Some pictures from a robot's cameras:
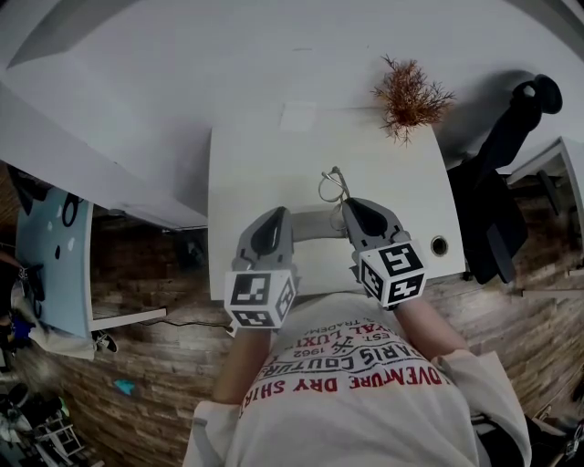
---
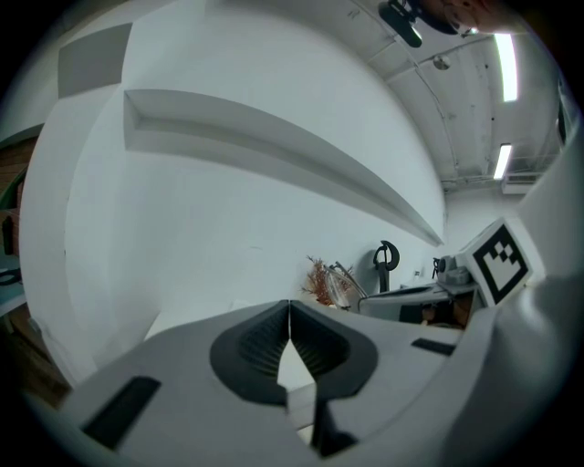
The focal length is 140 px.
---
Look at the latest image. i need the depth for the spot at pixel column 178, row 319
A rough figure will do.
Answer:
roughly 37cm
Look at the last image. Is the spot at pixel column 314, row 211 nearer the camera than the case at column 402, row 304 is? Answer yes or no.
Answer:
no
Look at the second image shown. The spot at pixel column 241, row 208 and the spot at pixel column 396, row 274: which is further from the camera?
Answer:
the spot at pixel column 396, row 274
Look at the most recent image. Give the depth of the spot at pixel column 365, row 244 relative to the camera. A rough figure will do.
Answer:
roughly 84cm
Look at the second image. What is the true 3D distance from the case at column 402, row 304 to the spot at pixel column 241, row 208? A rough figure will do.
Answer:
roughly 50cm
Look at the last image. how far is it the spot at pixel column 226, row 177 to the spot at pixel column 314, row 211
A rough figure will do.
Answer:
roughly 40cm
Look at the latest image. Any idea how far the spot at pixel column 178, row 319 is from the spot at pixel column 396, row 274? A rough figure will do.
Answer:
roughly 164cm
